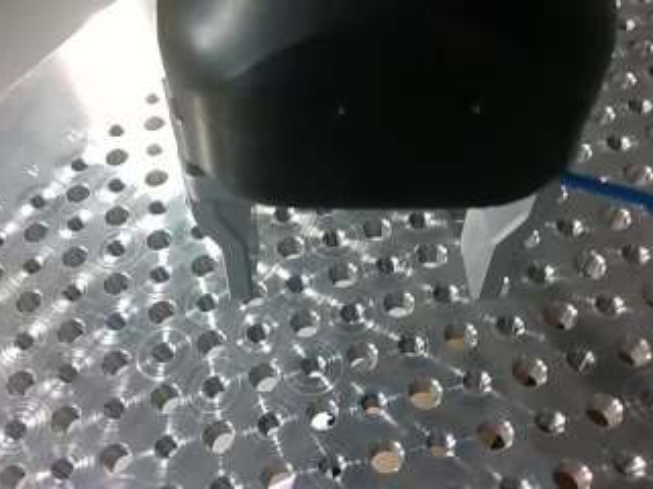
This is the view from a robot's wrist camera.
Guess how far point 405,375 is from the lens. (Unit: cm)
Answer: approximately 16.9 cm
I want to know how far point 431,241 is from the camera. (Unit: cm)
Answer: approximately 19.4 cm
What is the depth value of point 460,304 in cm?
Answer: approximately 18.0 cm
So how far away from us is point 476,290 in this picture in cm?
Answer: approximately 17.1 cm
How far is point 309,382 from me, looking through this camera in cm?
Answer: approximately 17.1 cm
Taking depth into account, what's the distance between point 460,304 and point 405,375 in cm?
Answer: approximately 2.8 cm
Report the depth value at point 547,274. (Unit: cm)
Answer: approximately 18.2 cm
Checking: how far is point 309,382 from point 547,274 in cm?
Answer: approximately 7.6 cm
